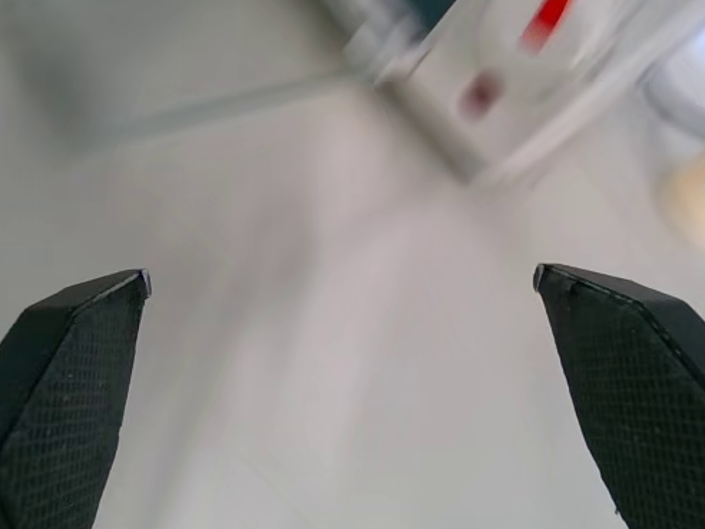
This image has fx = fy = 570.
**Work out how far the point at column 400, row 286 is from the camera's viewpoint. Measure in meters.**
0.22 meters

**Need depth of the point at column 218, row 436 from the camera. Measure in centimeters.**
15 centimeters

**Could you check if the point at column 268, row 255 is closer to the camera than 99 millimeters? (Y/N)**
N

